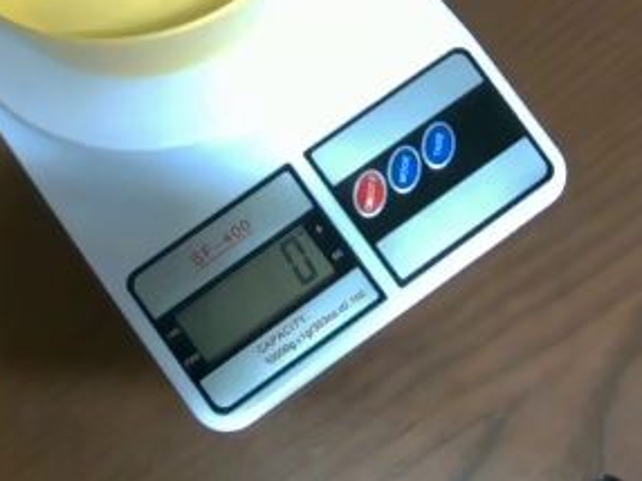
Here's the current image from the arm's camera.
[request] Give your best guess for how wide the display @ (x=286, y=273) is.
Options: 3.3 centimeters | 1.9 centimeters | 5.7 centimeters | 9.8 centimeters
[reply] 1.9 centimeters
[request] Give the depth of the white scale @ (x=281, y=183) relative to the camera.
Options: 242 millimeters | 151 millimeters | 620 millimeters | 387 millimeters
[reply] 242 millimeters
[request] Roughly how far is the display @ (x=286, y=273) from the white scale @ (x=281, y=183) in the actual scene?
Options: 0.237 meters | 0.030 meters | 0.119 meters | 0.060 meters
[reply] 0.030 meters
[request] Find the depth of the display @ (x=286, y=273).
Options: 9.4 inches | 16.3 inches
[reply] 9.4 inches
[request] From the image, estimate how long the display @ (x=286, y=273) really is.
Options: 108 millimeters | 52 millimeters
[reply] 52 millimeters
